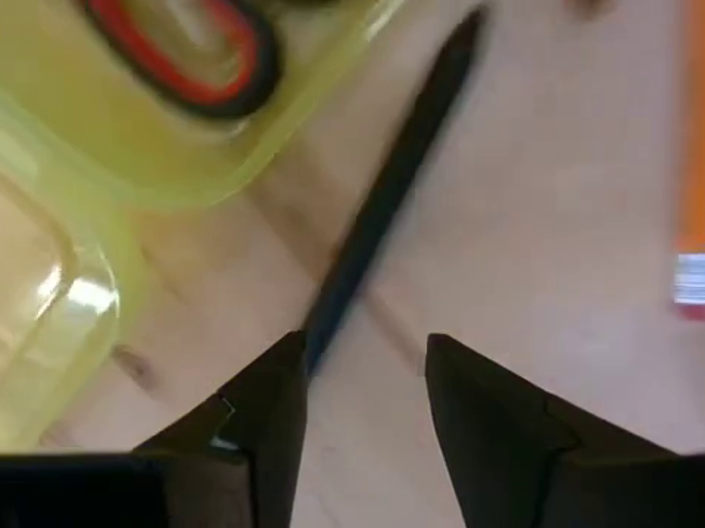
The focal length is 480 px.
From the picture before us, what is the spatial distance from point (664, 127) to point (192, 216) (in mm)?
125

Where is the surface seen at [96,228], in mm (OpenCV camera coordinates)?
(-73, -10, 131)

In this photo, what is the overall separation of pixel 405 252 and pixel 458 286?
0.70 inches

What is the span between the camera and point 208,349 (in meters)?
0.14

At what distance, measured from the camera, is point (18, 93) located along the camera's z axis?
12.1cm

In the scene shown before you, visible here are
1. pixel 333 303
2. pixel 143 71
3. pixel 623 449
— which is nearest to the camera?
pixel 623 449

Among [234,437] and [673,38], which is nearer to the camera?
[234,437]

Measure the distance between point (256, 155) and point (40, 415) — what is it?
111mm

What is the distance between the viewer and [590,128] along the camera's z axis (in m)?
0.12

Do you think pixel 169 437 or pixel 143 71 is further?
pixel 143 71

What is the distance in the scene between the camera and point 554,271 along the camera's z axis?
0.13 metres

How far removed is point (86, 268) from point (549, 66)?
136 mm

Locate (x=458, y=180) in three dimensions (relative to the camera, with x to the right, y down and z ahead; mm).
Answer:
(28, -22, 127)

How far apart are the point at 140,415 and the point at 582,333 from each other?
13.6 centimetres

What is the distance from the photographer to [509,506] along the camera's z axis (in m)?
0.07

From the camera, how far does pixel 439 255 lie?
0.436 ft

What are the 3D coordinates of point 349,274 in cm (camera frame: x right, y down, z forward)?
(-0.1, 0.3, 13.4)

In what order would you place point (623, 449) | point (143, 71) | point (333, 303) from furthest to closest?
1. point (333, 303)
2. point (143, 71)
3. point (623, 449)

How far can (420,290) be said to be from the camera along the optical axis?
0.14 meters

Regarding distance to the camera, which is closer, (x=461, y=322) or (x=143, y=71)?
(x=143, y=71)

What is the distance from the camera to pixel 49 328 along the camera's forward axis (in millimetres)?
139

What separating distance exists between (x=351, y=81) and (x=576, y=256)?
76 mm

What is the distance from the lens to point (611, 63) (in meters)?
0.12
